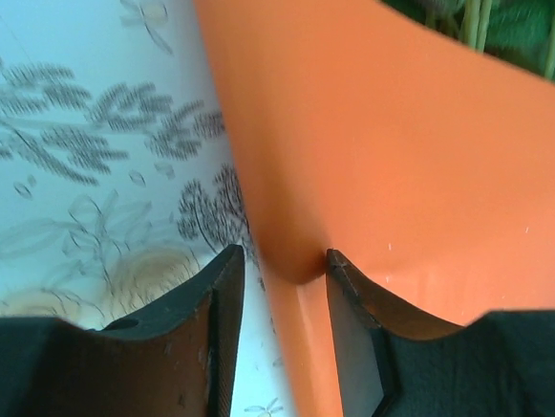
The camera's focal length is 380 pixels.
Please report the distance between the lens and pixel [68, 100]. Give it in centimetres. Looks like 12.0 cm.
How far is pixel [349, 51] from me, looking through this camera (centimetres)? The depth is 15.6 cm.
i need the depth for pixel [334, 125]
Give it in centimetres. Pixel [334, 125] sits about 16.0 cm away.
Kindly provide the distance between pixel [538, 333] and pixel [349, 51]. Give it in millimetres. I'd say 146 mm.
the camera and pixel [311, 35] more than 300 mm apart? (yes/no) No
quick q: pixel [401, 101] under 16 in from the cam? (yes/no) Yes
